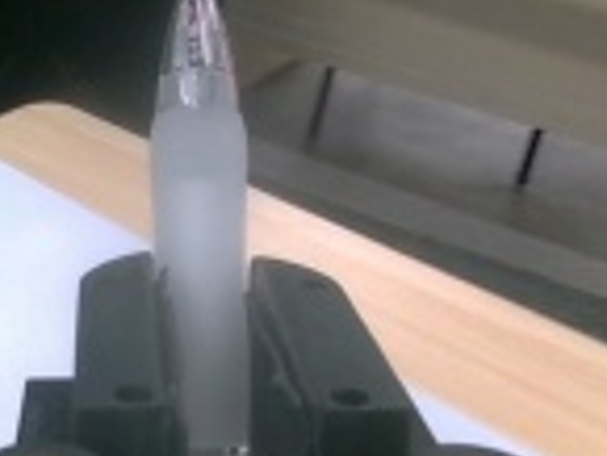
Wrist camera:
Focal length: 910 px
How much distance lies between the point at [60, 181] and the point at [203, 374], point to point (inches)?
16.8 in.
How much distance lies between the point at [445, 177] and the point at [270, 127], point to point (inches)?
15.2 in.
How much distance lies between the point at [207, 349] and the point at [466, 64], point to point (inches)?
58.1 in.
